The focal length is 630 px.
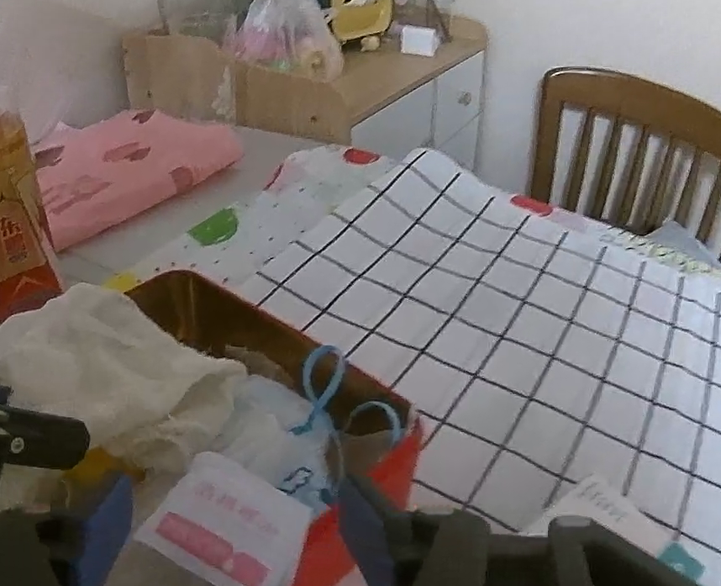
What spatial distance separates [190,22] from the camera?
73.6 centimetres

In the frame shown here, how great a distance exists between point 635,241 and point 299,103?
15.95 inches

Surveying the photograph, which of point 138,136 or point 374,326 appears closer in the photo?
point 374,326

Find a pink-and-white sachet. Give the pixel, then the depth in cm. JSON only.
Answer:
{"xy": [228, 538], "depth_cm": 19.8}

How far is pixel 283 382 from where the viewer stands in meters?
0.33

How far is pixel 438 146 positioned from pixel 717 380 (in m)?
0.71

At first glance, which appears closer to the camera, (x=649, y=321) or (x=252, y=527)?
(x=252, y=527)

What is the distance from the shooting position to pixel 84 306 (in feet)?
1.02

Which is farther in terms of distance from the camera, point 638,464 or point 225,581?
point 638,464

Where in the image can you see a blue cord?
(320,403)

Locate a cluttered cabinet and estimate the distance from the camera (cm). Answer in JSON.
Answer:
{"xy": [312, 59], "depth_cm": 81.0}

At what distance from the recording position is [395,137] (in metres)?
0.85

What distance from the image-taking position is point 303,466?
10.35 inches

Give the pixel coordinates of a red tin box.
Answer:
[337, 542]

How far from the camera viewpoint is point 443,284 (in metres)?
0.48

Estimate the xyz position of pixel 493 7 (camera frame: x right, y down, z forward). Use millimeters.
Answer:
(284, -563, 1137)

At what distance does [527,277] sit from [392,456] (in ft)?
0.91

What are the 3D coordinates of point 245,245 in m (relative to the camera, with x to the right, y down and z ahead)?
(-0.096, -0.041, 0.519)

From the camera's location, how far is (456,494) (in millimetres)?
322

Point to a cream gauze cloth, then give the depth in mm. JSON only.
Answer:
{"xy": [118, 370], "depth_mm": 259}

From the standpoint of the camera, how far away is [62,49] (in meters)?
0.72

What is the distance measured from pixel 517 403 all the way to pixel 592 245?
0.23 m
